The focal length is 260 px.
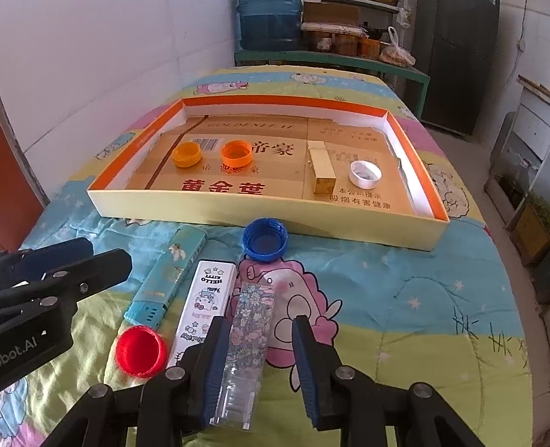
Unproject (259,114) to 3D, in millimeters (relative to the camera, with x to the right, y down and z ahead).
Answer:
(-20, -157, 350)

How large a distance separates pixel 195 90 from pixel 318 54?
0.647 meters

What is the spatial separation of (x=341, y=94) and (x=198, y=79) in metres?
0.387

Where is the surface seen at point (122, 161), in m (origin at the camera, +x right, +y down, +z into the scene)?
(-0.156, -0.069, 0.233)

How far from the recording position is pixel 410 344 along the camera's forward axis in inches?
5.18

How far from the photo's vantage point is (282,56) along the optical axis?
2.936 ft

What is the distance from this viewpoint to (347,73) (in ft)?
2.136

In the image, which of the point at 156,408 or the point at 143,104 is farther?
the point at 143,104

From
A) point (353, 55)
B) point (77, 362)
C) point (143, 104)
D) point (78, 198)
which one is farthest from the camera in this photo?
point (353, 55)

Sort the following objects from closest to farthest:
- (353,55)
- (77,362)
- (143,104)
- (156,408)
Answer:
1. (156,408)
2. (77,362)
3. (143,104)
4. (353,55)

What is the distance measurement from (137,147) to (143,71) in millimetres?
261

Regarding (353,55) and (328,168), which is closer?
(328,168)

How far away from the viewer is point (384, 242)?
0.185 metres

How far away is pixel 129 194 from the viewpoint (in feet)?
0.599

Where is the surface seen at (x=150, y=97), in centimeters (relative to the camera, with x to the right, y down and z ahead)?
(-23.7, -25.6, 42.9)

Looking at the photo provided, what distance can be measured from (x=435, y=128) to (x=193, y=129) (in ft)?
7.132

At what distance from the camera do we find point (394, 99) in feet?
1.590

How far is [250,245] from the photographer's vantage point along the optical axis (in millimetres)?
175

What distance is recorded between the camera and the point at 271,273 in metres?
0.161

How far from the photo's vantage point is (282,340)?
136mm

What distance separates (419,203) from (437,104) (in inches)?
80.80

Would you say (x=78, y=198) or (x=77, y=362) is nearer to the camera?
(x=77, y=362)

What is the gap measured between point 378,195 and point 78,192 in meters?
0.321
